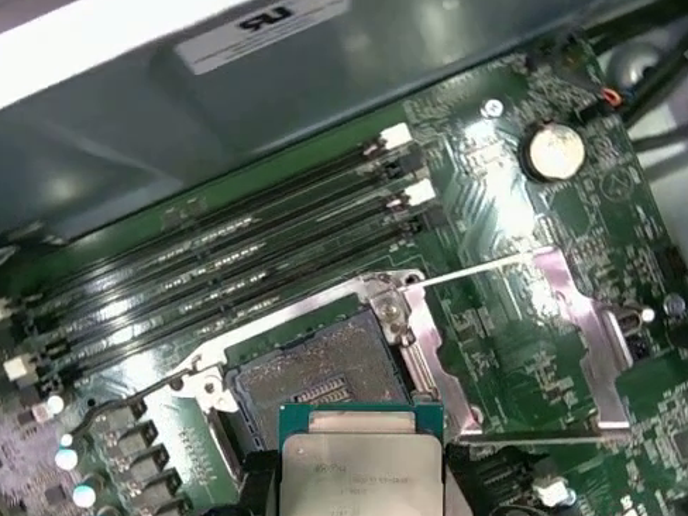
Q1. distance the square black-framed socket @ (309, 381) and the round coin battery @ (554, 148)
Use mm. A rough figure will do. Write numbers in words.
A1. One hundred twenty-two millimetres

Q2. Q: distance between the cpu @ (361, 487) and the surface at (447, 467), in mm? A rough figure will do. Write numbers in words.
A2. Twenty-four millimetres

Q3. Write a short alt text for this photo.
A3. Gripper holding a CPU over an open motherboard socket

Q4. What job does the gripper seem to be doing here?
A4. It seems to be placing a processor into a socket on a computer's motherboard.

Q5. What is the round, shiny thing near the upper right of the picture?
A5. It is a coin battery mounted on the circuit board.

